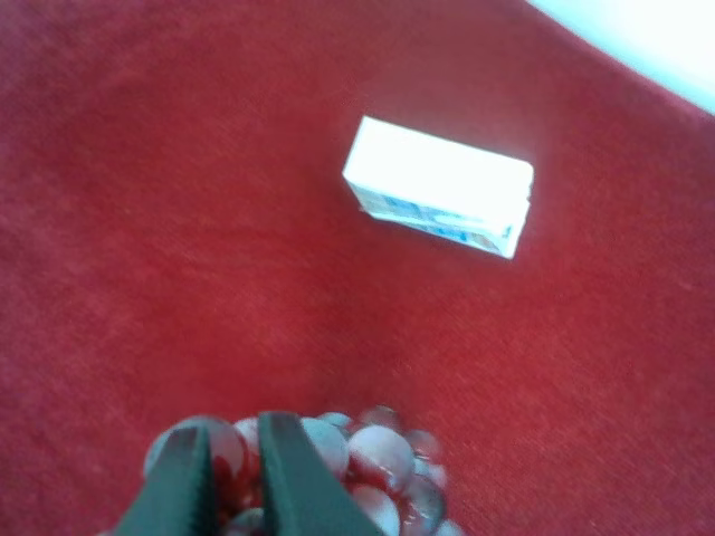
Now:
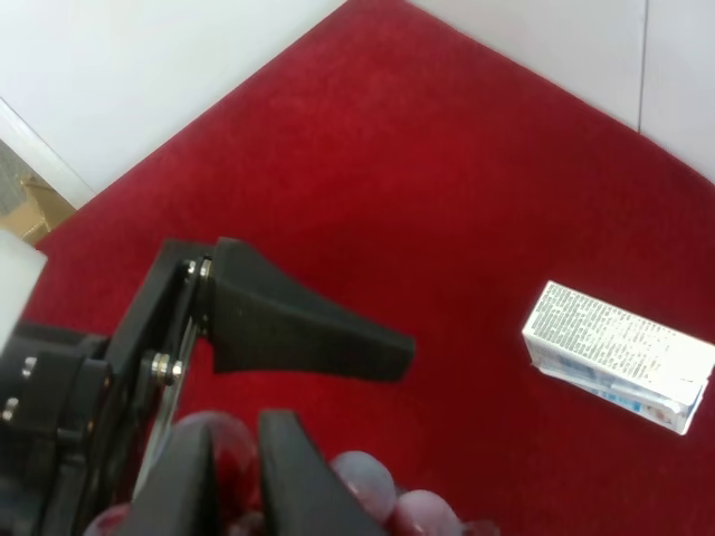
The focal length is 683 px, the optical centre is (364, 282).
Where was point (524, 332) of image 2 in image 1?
[346, 175]
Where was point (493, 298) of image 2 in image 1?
[319, 147]
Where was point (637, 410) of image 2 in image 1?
[464, 240]
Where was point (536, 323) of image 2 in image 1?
[357, 163]
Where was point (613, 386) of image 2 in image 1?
[439, 219]
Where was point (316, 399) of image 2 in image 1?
[143, 278]
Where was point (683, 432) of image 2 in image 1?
[509, 255]
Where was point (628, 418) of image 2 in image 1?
[457, 249]
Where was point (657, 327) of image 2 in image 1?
[474, 152]
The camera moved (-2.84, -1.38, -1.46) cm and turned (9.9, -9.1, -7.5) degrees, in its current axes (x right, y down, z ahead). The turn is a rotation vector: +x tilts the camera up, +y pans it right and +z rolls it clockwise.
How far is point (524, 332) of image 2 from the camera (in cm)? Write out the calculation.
Match in image 1: (346, 175)
Lens distortion: small
With the camera's turn undone = (346, 175) rotated by (-9.9, 9.1, 7.5) degrees = (461, 299)
Disparity in x = 461 - 524 = -63 px
Pixels from centre = 461 - 364 = 97 px
Depth = (focal length * move right - pixels from centre * move ahead) / disparity = (683 * (-2.84) - 97 * (-1.46)) / (-63) = (-1939.72 - (-141.62)) / (-63) = -1798.1 / (-63) = 28.5 cm
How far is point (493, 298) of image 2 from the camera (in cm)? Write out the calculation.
Match in image 1: (319, 147)
Lens distortion: small
With the camera's turn undone = (319, 147) rotated by (-9.9, 9.1, 7.5) degrees = (438, 269)
Disparity in x = 438 - 493 = -55 px
Pixels from centre = 438 - 364 = 74 px
Depth = (focal length * move right - pixels from centre * move ahead) / disparity = (683 * (-2.84) - 74 * (-1.46)) / (-55) = (-1939.72 - (-108.04)) / (-55) = -1831.68 / (-55) = 33.3 cm
